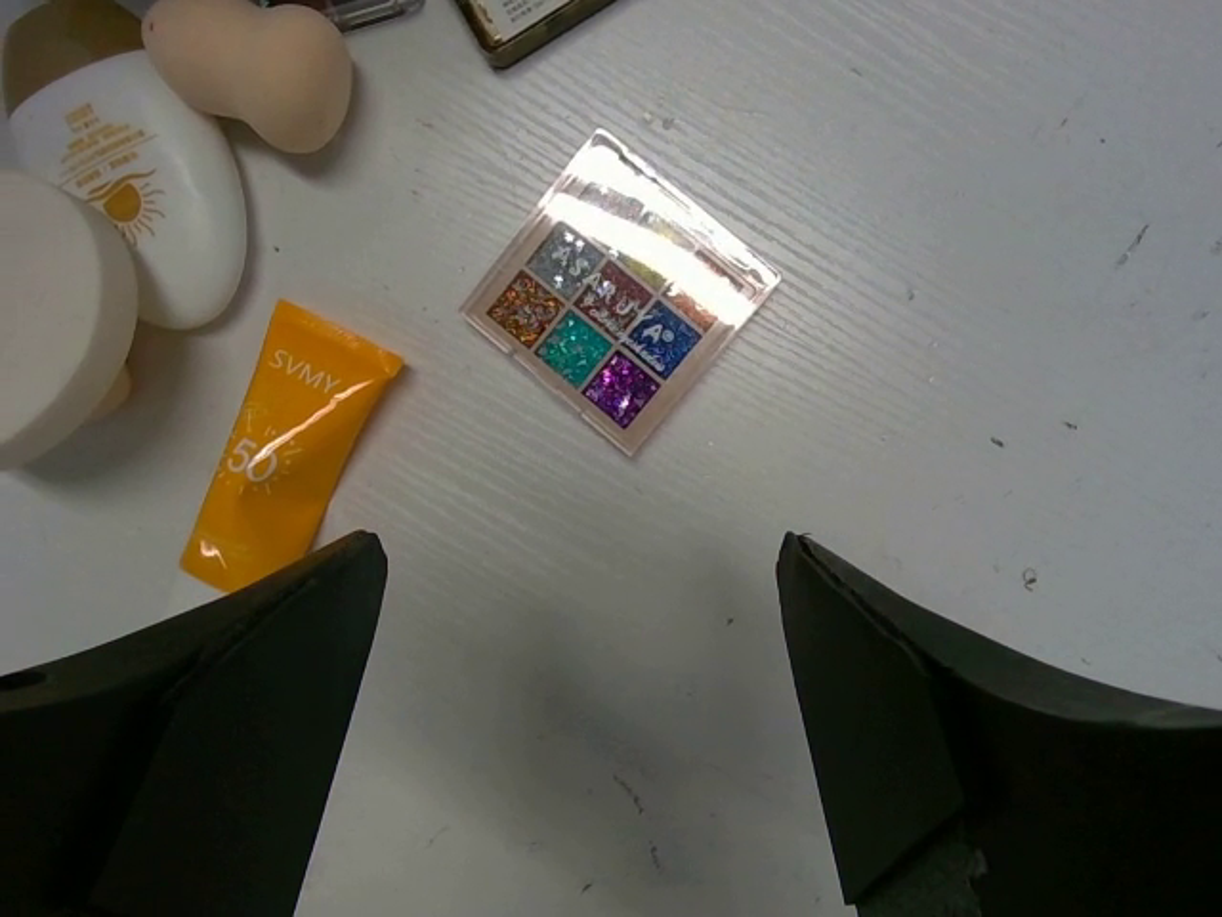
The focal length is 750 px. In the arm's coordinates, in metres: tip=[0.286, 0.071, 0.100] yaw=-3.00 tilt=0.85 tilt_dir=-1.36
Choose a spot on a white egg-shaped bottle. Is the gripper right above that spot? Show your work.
White egg-shaped bottle: at (104, 132)
Where the gripper would land: (614, 509)
Error right in the picture: about -0.149 m
Error up in the picture: about 0.111 m
Picture right, in the arm's axes = (cos(yaw), sin(yaw)) = (cos(-3.00), sin(-3.00)) = (-0.990, -0.141)
Picture up, in the arm's axes = (-sin(yaw), cos(yaw)) = (0.141, -0.990)
Move = error right * picture right + error up * picture up = -0.149 * (-0.990, -0.141) + 0.111 * (0.141, -0.990) = (0.163, -0.089) m
New position = tip + move = (0.286, 0.071) + (0.163, -0.089) = (0.449, -0.018) m
Length of the move = sqrt(0.163^2 + (-0.089)^2) = 0.186 m
Lined up (within 0.02 m)? 0.186 >= 0.02, so no
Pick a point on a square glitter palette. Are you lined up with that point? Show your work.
Square glitter palette: at (621, 291)
Where the gripper would land: (614, 509)
Error right in the picture: about 0.003 m
Error up in the picture: about 0.067 m
Picture right, in the arm's axes = (cos(yaw), sin(yaw)) = (cos(-3.00), sin(-3.00)) = (-0.990, -0.141)
Picture up, in the arm's axes = (-sin(yaw), cos(yaw)) = (0.141, -0.990)
Move = error right * picture right + error up * picture up = 0.003 * (-0.990, -0.141) + 0.067 * (0.141, -0.990) = (0.006, -0.067) m
New position = tip + move = (0.286, 0.071) + (0.006, -0.067) = (0.292, 0.004) m
Length of the move = sqrt(0.006^2 + (-0.067)^2) = 0.067 m
Lined up (within 0.02 m)? 0.067 >= 0.02, so no
